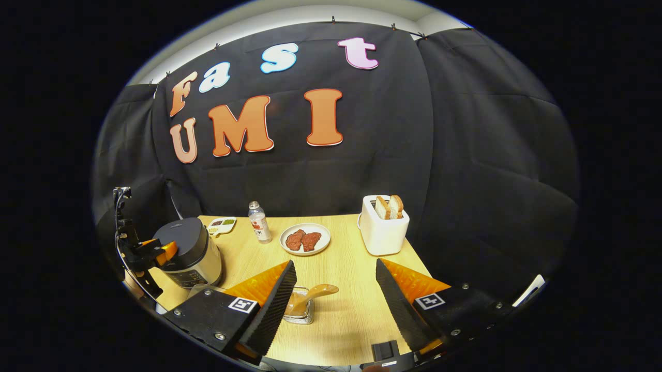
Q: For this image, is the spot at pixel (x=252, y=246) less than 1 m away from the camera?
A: Yes
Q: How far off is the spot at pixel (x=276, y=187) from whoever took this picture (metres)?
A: 0.79 m
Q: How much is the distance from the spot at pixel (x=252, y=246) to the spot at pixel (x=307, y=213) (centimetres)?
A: 35 cm
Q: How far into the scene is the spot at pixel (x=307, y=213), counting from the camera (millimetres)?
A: 851 mm
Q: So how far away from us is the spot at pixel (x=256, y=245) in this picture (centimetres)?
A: 59 cm
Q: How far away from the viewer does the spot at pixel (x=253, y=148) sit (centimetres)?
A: 70 cm
